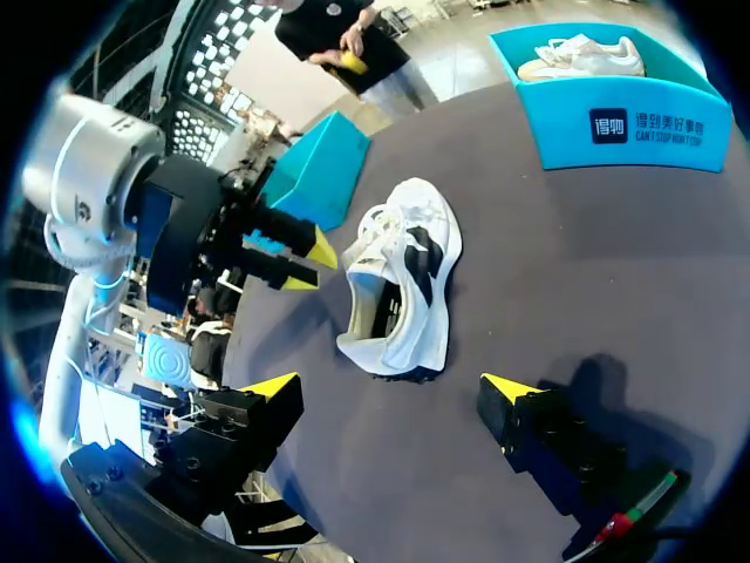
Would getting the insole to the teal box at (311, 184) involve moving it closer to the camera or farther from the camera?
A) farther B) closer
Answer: A) farther
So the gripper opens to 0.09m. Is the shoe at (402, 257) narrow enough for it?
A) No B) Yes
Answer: A) No
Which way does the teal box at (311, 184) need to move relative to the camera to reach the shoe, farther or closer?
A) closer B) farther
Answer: A) closer
